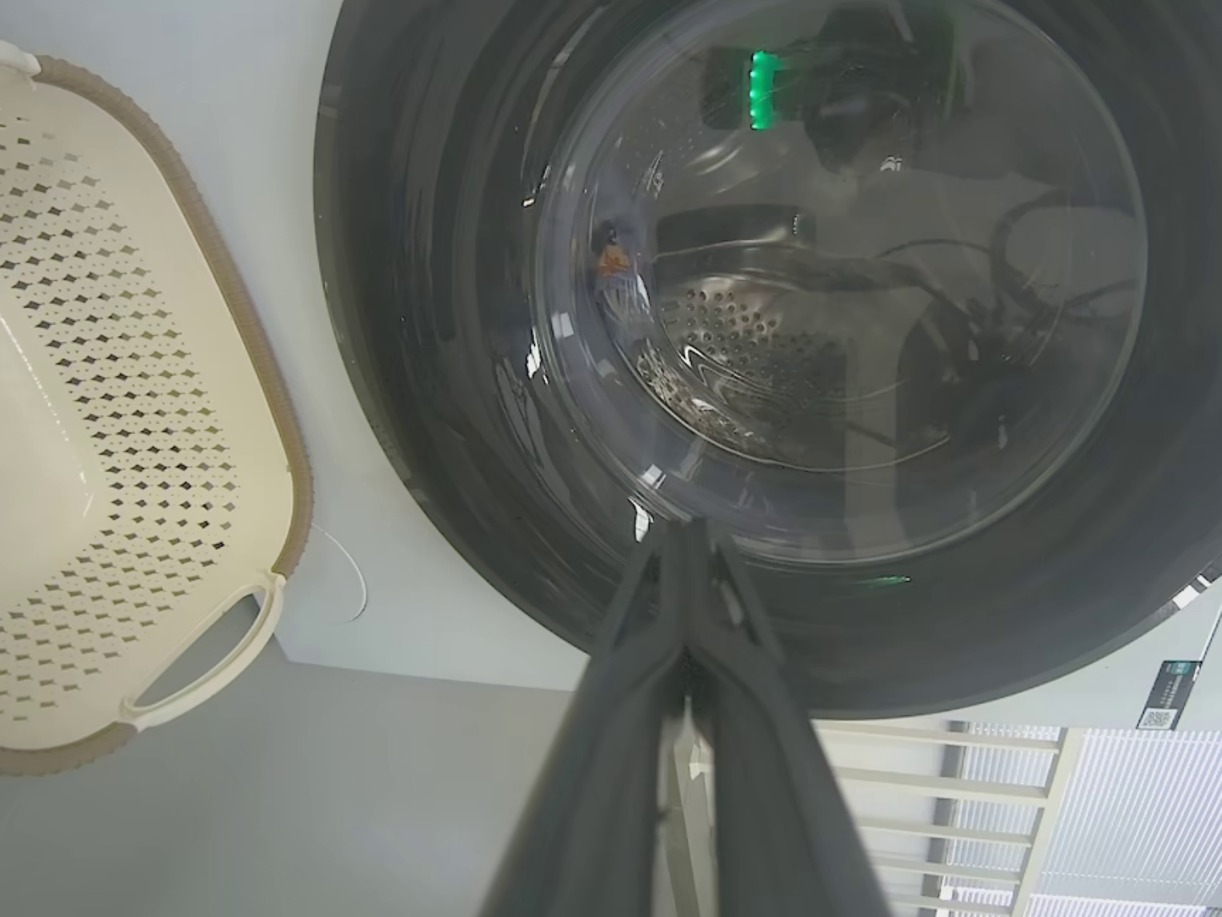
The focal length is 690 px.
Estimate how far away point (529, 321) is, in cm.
35.7
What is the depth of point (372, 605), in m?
0.51
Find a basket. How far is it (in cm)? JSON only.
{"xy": [55, 475], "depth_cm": 41.6}
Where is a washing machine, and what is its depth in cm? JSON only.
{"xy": [878, 242], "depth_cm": 33.6}
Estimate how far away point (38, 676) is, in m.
0.33
